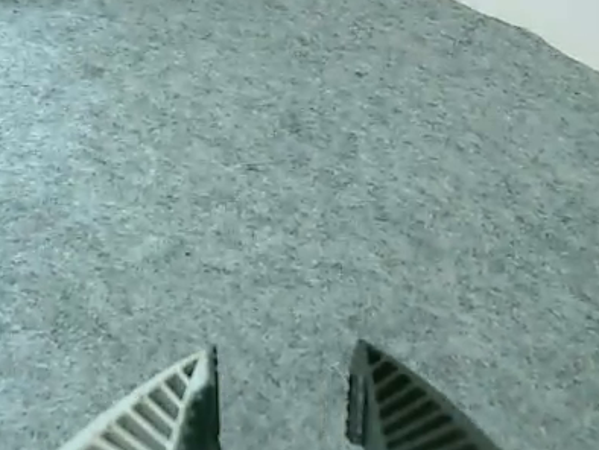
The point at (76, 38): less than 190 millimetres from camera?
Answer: No.
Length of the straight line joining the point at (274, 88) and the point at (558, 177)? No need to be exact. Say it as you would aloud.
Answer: One hundred forty-six millimetres.
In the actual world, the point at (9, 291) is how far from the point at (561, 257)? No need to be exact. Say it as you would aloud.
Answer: Two hundred twenty-four millimetres.
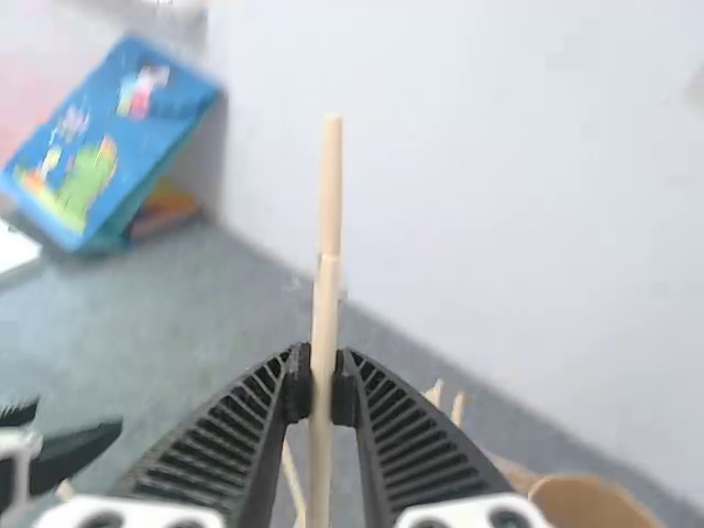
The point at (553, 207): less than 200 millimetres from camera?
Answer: No.
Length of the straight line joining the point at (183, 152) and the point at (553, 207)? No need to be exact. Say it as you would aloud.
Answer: Five hundred thirty-two millimetres.
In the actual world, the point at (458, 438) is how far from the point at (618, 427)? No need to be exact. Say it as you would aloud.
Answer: Five hundred seventeen millimetres.
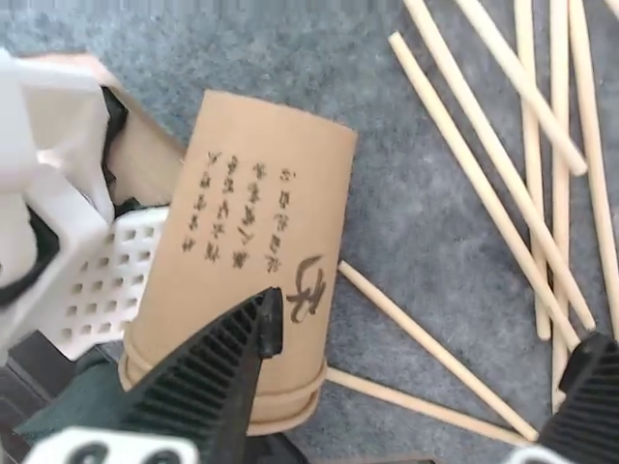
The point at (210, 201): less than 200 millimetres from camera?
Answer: Yes.
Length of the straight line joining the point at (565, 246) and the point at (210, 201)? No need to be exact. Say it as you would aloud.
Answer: One hundred forty-two millimetres.
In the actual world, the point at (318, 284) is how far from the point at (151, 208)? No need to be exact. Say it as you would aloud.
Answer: Eighty-three millimetres.
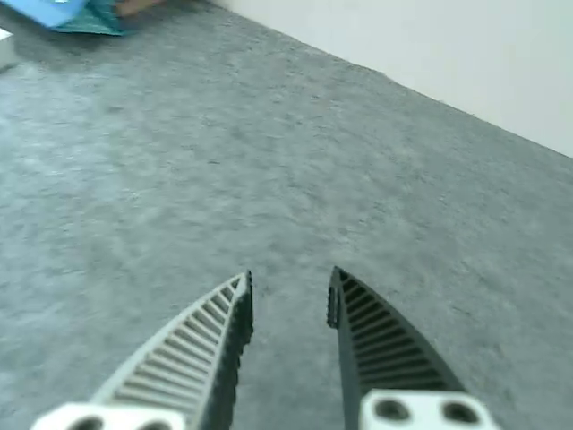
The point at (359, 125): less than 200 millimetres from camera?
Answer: No.
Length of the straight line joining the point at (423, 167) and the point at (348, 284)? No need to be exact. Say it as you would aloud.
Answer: Two hundred forty-three millimetres.
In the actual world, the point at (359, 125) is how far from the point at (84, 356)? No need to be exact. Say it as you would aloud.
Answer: Two hundred seventy-six millimetres.
